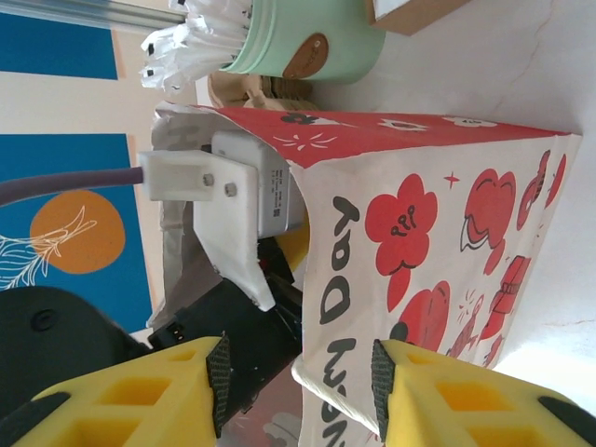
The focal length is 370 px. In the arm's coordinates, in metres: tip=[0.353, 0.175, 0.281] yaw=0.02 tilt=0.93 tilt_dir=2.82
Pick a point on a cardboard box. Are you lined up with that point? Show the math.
Cardboard box: pixel (406, 18)
Spot straight below the gripper: right of the picture
Error right in the picture ≈ -0.147 m
Error up in the picture ≈ 0.164 m
Picture right, in the arm's axes = (cos(yaw), sin(yaw)) = (cos(0.02), sin(0.02)) = (1.000, 0.020)
Picture up, in the arm's axes = (-sin(yaw), cos(yaw)) = (-0.020, 1.000)
Move = error right × picture right + error up × picture up = -0.147 × (1.000, 0.020) + 0.164 × (-0.020, 1.000) = (-0.150, 0.161) m
New position = tip + move = (0.353, 0.175) + (-0.150, 0.161) = (0.203, 0.336) m
Distance to move = √((-0.150)² + 0.161²) = 0.220 m
Lined up (within 0.02 m)? 0.220 ≥ 0.02, so no
